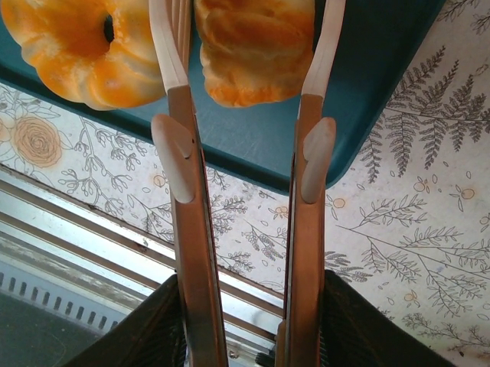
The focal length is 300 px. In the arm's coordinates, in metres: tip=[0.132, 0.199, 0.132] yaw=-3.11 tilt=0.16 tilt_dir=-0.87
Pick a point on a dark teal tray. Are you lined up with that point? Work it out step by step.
Dark teal tray: pixel (247, 143)
Spot straight below the gripper: (267, 174)
Gap right in the image: about -0.013 m
Gap up in the image: about 0.021 m
Image right, in the arm's axes = (cos(yaw), sin(yaw)) = (cos(-3.11), sin(-3.11)) = (-1.000, -0.032)
Image up, in the arm's axes = (-sin(yaw), cos(yaw)) = (0.032, -1.000)
Move = gap right * image right + gap up * image up = -0.013 * (-1.000, -0.032) + 0.021 * (0.032, -1.000) = (0.014, -0.021) m
Target = tip + move = (0.132, 0.199) + (0.014, -0.021) = (0.146, 0.178) m
Distance to move = sqrt(0.014^2 + (-0.021)^2) = 0.025 m
Lined up (within 0.02 m)? 0.025 >= 0.02, so no
